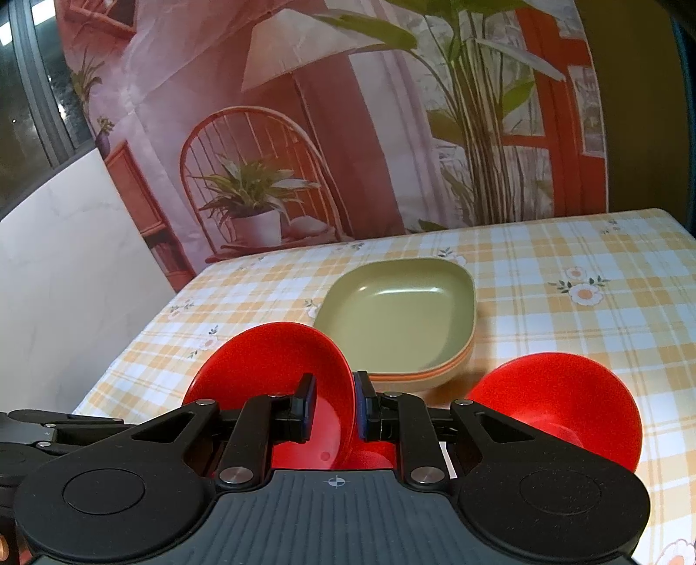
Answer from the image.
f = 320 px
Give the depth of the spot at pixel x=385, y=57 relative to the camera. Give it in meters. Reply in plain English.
The spot at pixel x=385, y=57 appears at a camera distance of 0.404 m.
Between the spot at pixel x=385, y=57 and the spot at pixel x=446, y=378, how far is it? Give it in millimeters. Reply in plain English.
The real-world distance between the spot at pixel x=446, y=378 and the spot at pixel x=385, y=57 is approximately 479 mm.
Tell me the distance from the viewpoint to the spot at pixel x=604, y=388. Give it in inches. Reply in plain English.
The spot at pixel x=604, y=388 is at a depth of 5.9 in.
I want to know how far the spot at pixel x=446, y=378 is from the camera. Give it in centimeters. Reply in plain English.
Relative to the camera, the spot at pixel x=446, y=378 sits at a depth of 23.6 cm.
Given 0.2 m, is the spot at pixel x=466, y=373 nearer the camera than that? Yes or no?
no
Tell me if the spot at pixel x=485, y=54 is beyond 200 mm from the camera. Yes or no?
yes
